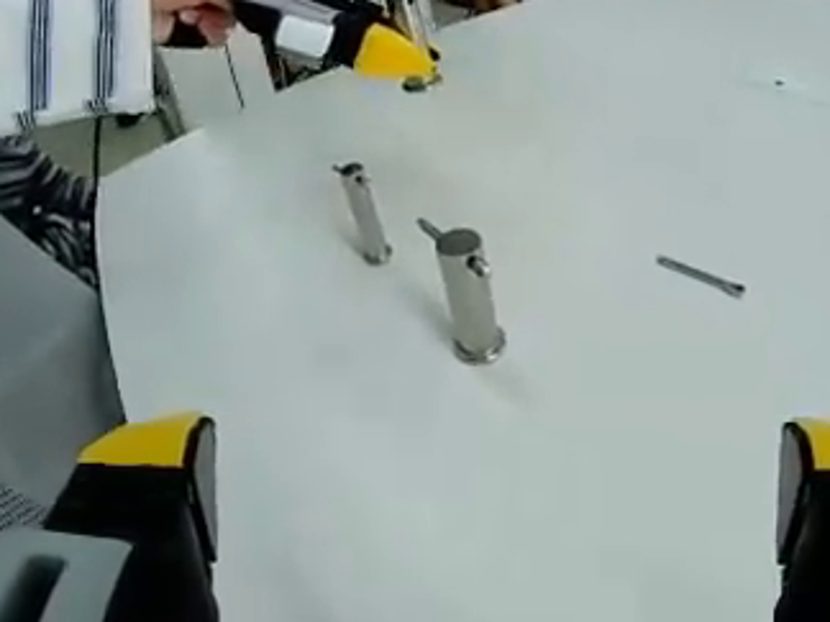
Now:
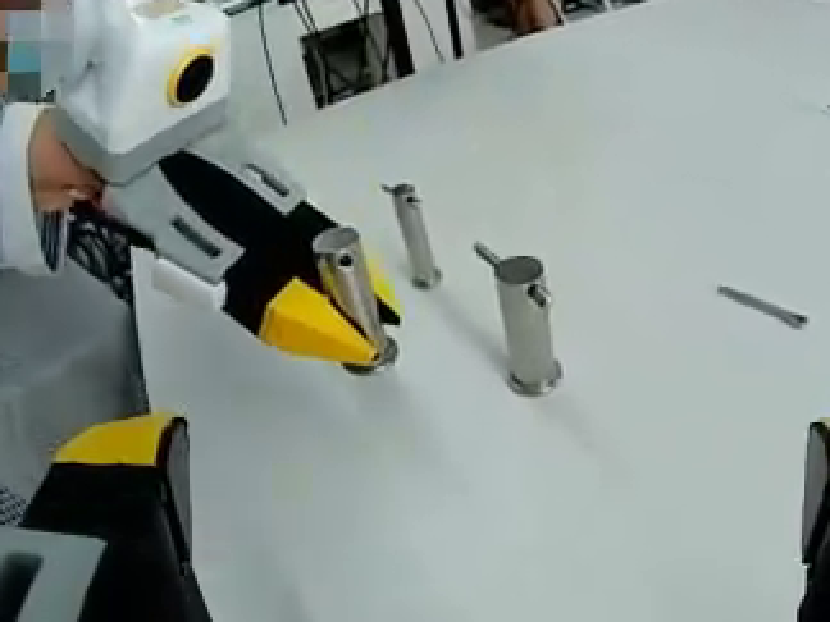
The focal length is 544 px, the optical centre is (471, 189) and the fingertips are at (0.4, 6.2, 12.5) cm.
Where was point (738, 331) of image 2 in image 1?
[677, 301]
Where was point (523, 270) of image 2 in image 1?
[463, 242]
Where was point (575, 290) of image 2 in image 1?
[518, 262]
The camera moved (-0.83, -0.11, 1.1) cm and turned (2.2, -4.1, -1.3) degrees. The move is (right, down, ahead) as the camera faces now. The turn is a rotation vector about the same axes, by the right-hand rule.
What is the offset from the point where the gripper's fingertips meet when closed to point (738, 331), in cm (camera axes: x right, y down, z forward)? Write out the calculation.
In image 1: (677, 301)
Lens distortion: too large to triangulate
Estimated depth ≈ 23.9 cm
Right of the camera ≈ 13.1 cm
Down from the camera ≈ 7.0 cm
Offset = (right, down, depth) - fingertips = (13.1, 7.0, 23.9) - (0.4, 6.2, 12.5) = (12.7, 0.8, 11.4) cm
Between the fingers? no
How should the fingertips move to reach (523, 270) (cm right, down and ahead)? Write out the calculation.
In image 1: (463, 242)
Lens distortion: small
Without the rotation = (463, 242) rotated by (-2.2, 4.1, 1.3) degrees = (501, 264)
Disparity in x = 501 - 523 = -22 px
Pixels from centre = 501 - 471 = 30 px
Depth = (focal length × move right - pixels from centre × move ahead) / disparity = (544 × (-0.83) - 30 × 1.1) / (-22) = (-451.52 - 33) / (-22) = -484.52 / (-22) = 22.0 cm
Right of the camera = (x - centre x) × depth / focal length = (523 - 471) × 22.0 / 544 = 2.1 cm
Down from the camera = (y - centre y) × depth / focal length = (270 - 189) × 22.0 / 544 = 3.3 cm
Offset = (right, down, depth) - fingertips = (2.1, 3.3, 22.0) - (0.4, 6.2, 12.5) = (1.7, -2.9, 9.5) cm
Between the fingers? no
